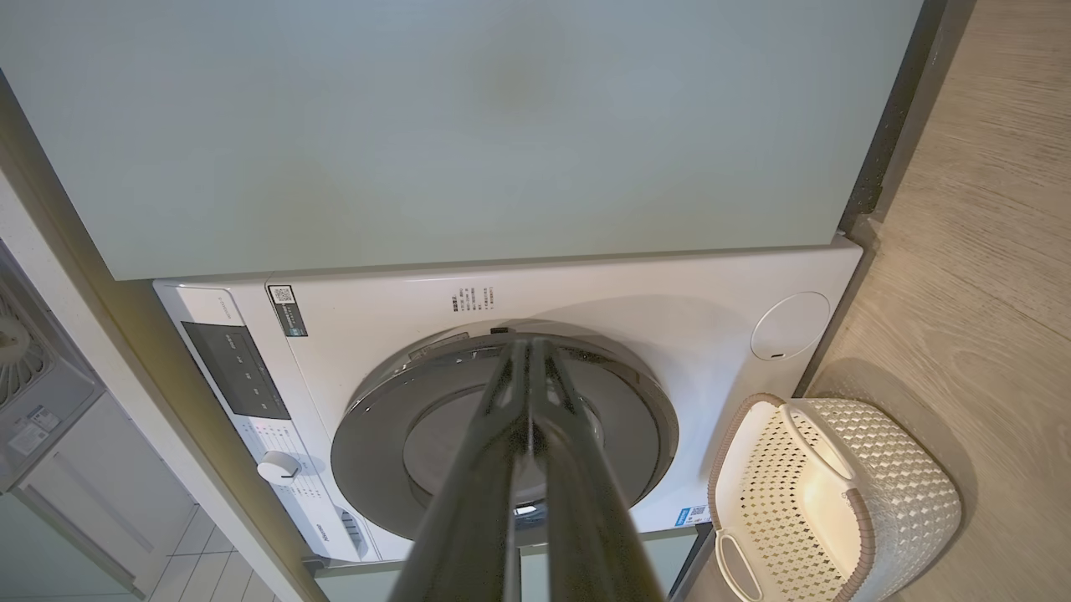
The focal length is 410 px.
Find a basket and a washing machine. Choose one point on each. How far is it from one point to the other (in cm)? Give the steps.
Basket: pixel (812, 528), depth: about 61.2 cm
Washing machine: pixel (347, 356), depth: about 47.8 cm
Offset across the image: about 70.9 cm
Depth offset = 61.2 - 47.8 = 13.4 cm
Distance = sqrt(offset across the image^2 + depth offset^2) = sqrt(70.9^2 + 13.4^2) = 72.2 cm
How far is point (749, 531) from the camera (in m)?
0.623
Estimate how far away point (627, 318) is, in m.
0.498
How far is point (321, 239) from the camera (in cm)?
39.9
